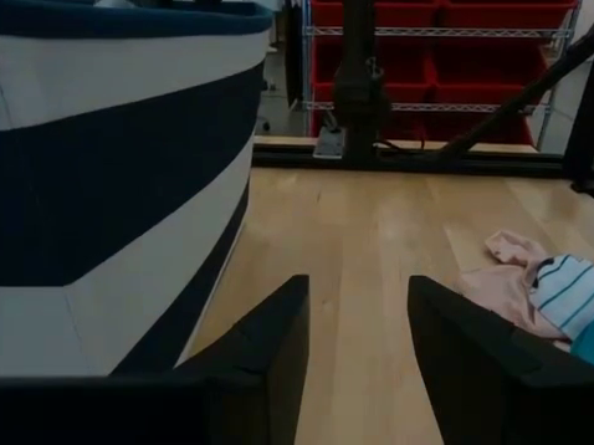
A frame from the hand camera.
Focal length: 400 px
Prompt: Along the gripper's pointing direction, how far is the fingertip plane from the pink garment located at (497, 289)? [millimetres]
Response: Approximately 268 millimetres.

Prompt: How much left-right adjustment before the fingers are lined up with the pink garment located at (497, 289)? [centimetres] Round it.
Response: About 17 centimetres right.

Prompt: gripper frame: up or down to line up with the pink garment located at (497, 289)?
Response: Move the gripper down.

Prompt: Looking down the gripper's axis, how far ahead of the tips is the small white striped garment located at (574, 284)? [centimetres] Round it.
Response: Around 24 centimetres forward.

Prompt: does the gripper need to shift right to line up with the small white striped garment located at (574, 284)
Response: Yes

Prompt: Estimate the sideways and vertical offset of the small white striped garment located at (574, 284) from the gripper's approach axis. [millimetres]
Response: Move 222 millimetres right and 124 millimetres down.

